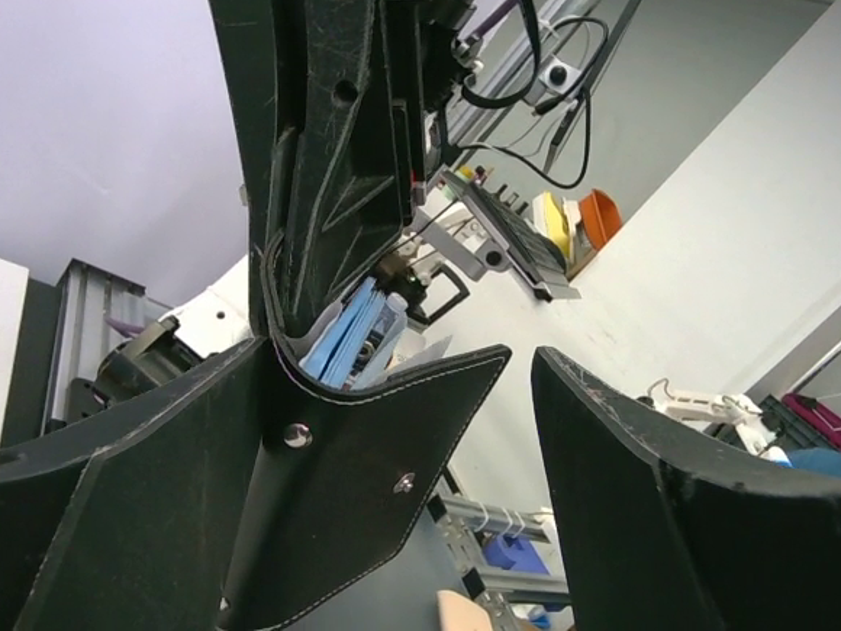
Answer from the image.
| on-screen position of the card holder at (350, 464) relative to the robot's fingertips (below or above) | below |
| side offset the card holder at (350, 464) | left: 14mm |
